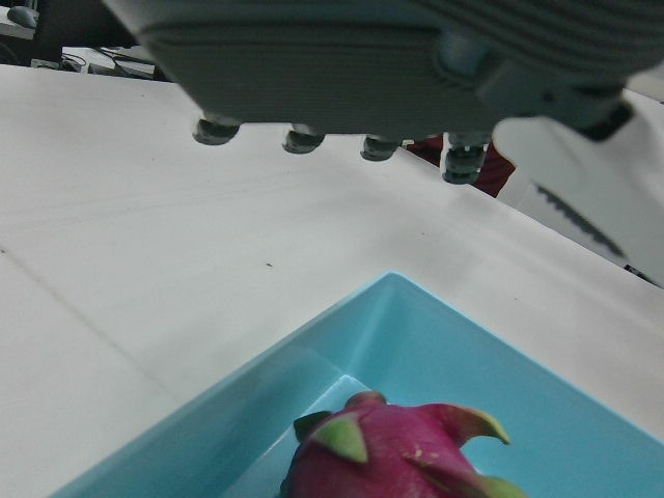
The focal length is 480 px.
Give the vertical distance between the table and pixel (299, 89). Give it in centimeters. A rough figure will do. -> Its height is 24 centimeters.
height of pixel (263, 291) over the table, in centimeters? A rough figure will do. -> Its height is 0 centimeters.
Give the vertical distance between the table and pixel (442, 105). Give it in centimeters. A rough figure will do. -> Its height is 24 centimeters.
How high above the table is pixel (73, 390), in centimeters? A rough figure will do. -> It's 0 centimeters up.
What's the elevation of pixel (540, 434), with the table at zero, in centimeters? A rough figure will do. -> It's 7 centimeters up.
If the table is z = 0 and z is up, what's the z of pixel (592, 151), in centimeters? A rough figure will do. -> It's 25 centimeters up.
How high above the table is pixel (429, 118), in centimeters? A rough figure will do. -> Its height is 24 centimeters.
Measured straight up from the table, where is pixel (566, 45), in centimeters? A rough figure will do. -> Its height is 26 centimeters.
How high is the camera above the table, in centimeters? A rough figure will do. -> It's 25 centimeters up.
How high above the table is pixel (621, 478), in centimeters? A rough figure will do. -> Its height is 8 centimeters.
